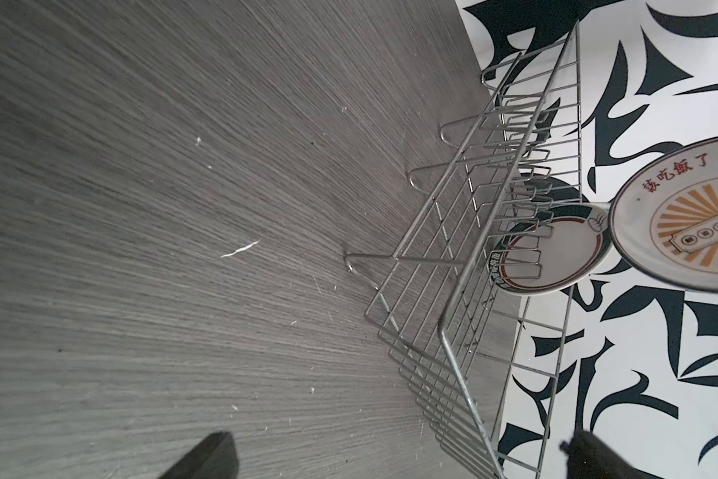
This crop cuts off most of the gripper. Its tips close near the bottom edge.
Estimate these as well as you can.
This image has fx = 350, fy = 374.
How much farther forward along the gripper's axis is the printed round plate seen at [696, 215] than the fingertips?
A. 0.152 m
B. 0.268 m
B
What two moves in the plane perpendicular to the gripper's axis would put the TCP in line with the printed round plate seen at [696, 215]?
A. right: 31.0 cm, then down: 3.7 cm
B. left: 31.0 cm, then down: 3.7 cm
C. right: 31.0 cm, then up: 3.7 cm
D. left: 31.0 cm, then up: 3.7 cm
A
